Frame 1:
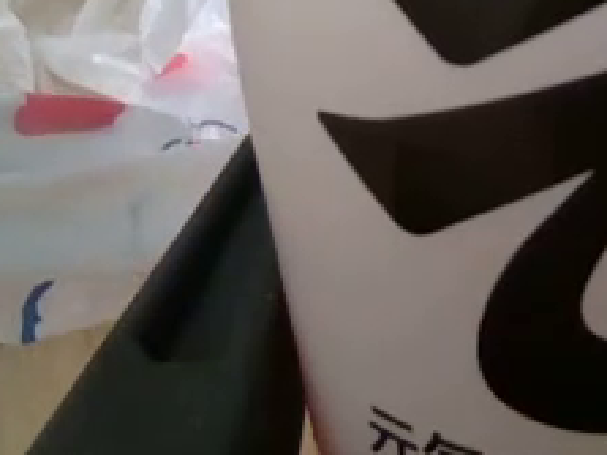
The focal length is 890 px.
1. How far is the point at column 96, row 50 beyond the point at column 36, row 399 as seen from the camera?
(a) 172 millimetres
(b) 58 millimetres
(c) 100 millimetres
(c) 100 millimetres
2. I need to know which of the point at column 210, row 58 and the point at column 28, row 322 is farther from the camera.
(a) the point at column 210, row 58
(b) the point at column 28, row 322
(a) the point at column 210, row 58
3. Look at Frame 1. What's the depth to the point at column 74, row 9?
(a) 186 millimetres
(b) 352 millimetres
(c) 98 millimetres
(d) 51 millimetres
(b) 352 millimetres
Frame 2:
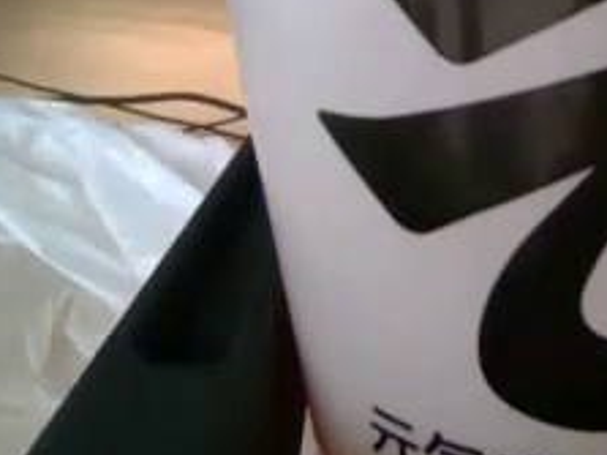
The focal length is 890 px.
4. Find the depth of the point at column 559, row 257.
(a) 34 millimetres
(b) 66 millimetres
(b) 66 millimetres
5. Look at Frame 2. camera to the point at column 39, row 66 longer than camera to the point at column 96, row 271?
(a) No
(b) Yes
(b) Yes
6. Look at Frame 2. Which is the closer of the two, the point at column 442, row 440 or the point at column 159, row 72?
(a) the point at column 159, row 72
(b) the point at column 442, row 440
(b) the point at column 442, row 440
